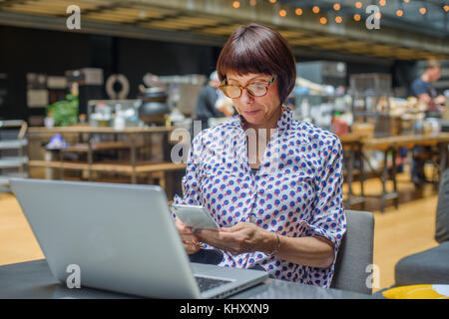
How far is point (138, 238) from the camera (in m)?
0.805
